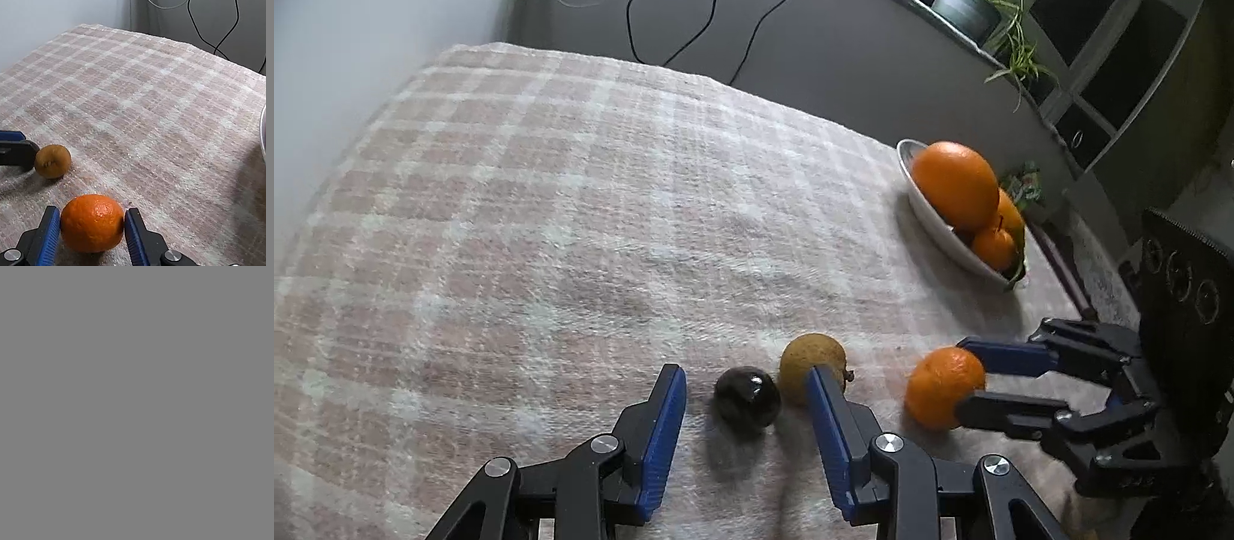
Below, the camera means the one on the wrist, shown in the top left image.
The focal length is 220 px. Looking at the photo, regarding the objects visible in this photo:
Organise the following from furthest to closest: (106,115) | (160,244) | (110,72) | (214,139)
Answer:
(110,72)
(106,115)
(214,139)
(160,244)

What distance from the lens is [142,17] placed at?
0.63m

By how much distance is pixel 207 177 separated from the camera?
168 millimetres

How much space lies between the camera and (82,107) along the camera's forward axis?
0.23 meters

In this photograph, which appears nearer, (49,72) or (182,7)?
(49,72)

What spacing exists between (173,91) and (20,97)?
19.1cm

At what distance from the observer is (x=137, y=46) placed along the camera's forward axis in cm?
32.8

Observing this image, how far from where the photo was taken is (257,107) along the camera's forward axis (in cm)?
22.2

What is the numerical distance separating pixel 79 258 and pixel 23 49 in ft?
1.30

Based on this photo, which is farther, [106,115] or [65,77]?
[65,77]

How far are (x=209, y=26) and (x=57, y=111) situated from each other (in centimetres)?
47.6

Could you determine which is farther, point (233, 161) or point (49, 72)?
point (49, 72)

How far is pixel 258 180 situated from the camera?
0.16m

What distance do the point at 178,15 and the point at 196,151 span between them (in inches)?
20.14

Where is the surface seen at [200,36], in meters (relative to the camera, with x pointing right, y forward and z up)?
(0.191, 0.543, 0.261)

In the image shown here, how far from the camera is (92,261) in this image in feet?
0.41

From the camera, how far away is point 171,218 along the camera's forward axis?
146mm

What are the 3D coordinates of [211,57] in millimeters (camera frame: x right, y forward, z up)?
(118, 297, 110)

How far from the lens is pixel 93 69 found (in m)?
0.29

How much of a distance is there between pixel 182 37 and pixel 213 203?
0.56m

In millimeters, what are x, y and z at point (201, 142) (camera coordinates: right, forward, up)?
(61, 192, -8)

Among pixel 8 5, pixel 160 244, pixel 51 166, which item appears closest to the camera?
pixel 160 244

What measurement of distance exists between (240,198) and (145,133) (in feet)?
0.33
